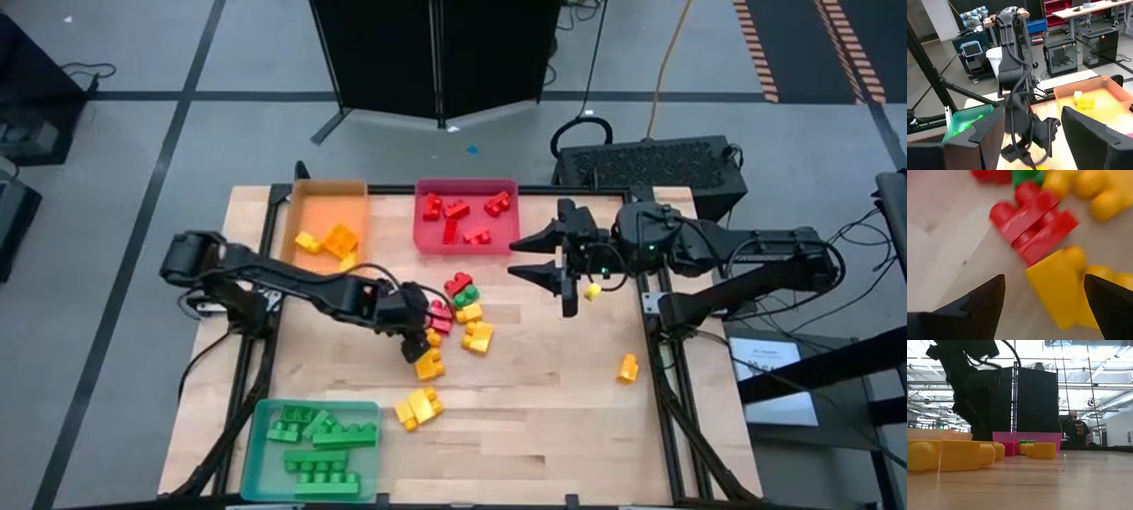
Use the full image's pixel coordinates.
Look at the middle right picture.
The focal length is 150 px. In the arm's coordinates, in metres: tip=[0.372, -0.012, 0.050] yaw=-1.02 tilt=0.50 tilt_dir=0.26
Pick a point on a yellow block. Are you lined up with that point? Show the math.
Yellow block: at (1059, 287)
Going straight down, the gripper lands at: (1038, 282)
Error right in the image ≈ 0.018 m
Error up in the image ≈ -0.005 m
Image right, in the arm's axes = (cos(yaw), sin(yaw)) = (cos(-1.02), sin(-1.02)) = (0.523, -0.852)
Image up, in the arm's axes = (-sin(yaw), cos(yaw)) = (0.852, 0.523)
Move = error right · image right + error up · image up = 0.018 · (0.523, -0.852) + (-0.005) · (0.852, 0.523) = (0.005, -0.018) m
New position = tip + move = (0.372, -0.012) + (0.005, -0.018) = (0.377, -0.030) m
Length of the move = √(0.005² + (-0.018)²) = 0.019 m
Lined up (within 0.02 m)? 0.019 < 0.02, so yes
